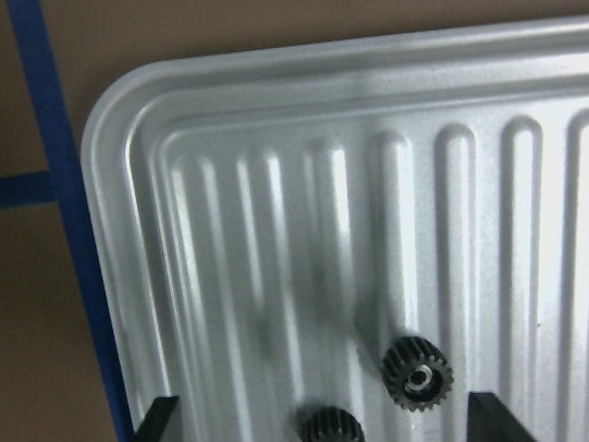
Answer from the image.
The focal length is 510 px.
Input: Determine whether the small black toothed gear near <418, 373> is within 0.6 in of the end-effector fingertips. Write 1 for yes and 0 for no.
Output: 0
